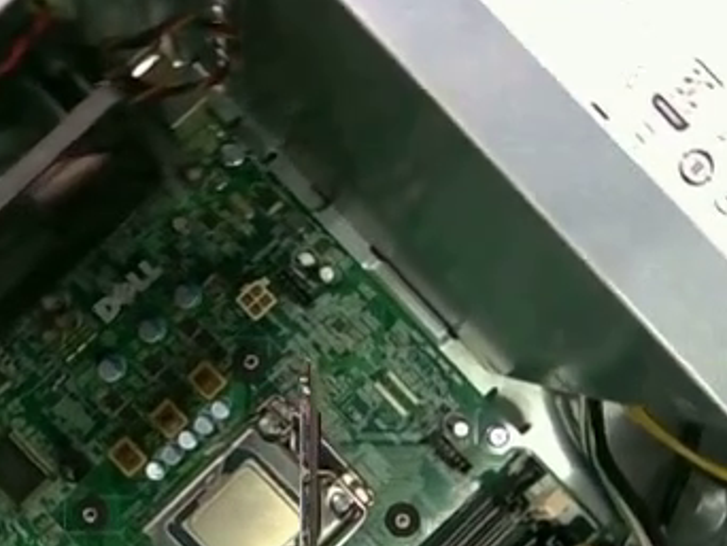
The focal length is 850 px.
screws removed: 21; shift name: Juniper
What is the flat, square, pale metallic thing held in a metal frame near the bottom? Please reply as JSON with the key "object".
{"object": "cpu"}

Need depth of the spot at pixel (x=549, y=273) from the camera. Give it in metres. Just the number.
0.174

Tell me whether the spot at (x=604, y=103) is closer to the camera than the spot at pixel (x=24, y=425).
Yep.

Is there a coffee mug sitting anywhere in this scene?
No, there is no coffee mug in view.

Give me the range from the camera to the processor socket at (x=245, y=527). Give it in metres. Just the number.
0.275

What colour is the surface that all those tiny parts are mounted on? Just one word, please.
Green

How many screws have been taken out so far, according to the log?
21 screws

